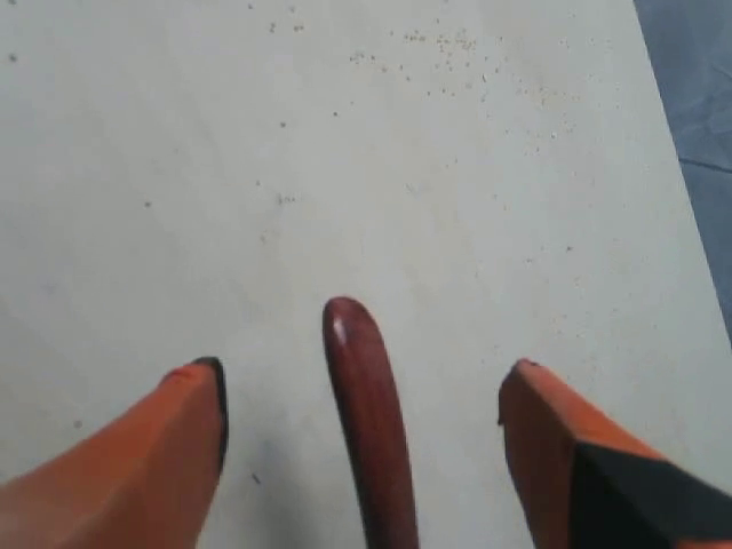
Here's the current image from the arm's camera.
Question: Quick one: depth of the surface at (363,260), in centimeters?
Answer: 20.4

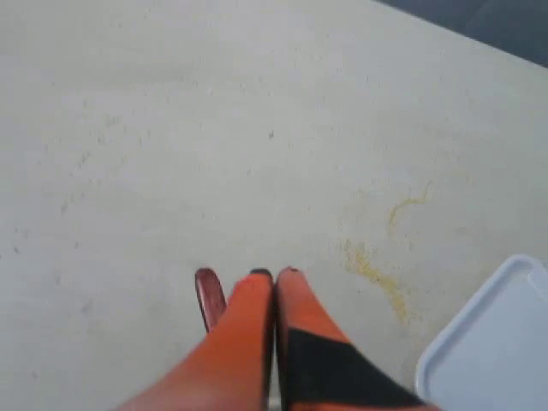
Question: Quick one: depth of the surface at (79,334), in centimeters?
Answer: 26.6

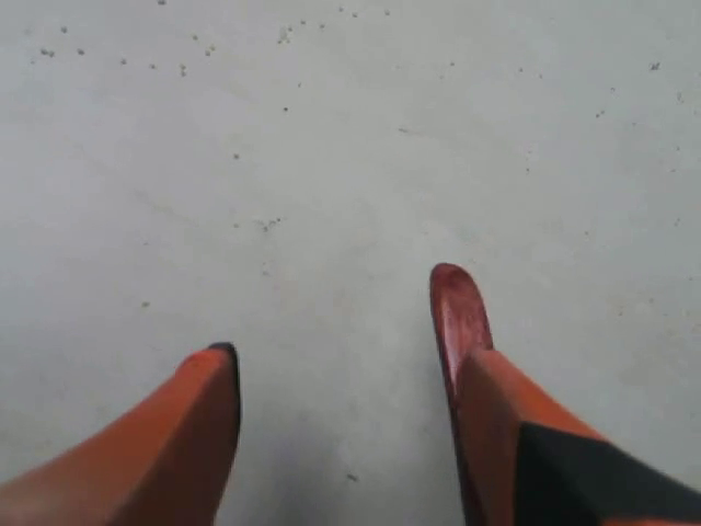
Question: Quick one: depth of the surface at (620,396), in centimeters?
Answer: 21.2

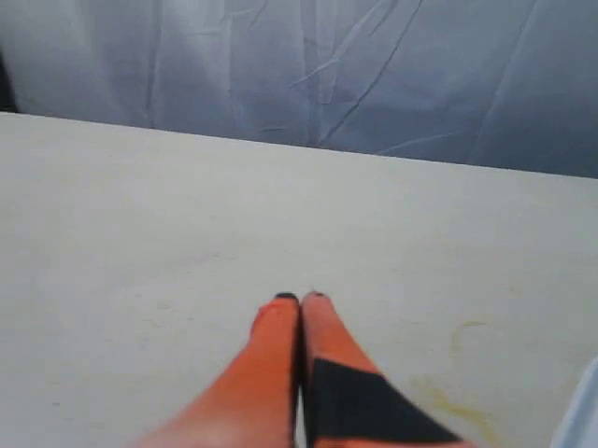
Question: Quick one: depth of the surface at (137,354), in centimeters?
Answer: 35.9

